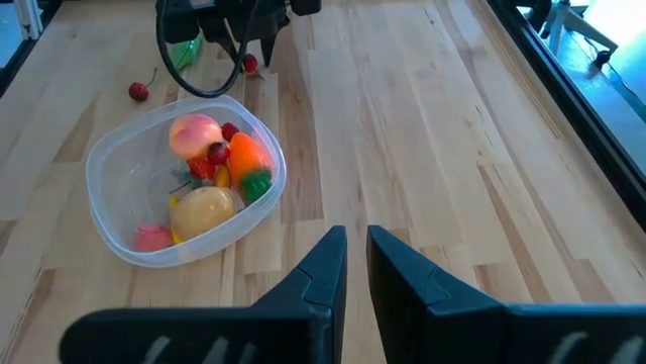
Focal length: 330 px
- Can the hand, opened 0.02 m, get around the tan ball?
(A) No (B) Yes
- A
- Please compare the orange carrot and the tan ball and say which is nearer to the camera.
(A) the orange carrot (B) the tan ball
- B
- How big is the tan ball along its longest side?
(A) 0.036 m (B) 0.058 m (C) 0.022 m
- B
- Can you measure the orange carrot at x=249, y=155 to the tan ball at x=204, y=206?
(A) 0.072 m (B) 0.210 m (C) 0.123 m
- A
